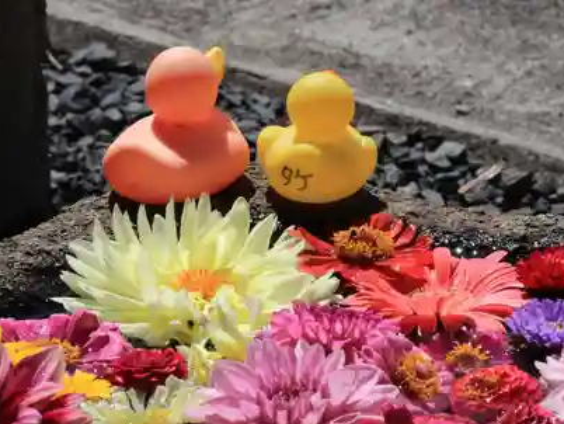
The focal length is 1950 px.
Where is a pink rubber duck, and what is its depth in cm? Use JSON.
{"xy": [178, 134], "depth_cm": 103.7}
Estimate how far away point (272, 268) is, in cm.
95.3
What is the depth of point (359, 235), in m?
1.01
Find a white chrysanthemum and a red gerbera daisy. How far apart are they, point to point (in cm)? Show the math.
White chrysanthemum: pixel (185, 270), depth ≈ 95.3 cm
Red gerbera daisy: pixel (369, 250), depth ≈ 99.7 cm
Difference in the image plane ≈ 9.2 cm
Depth difference = 99.7 - 95.3 = 4.4 cm
Straight-line distance = sqrt(difference in the image plane^2 + depth difference^2) = sqrt(9.2^2 + 4.4^2) = 10.2 cm
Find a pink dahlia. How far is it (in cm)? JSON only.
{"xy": [449, 295], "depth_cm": 96.4}
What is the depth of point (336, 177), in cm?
102.7
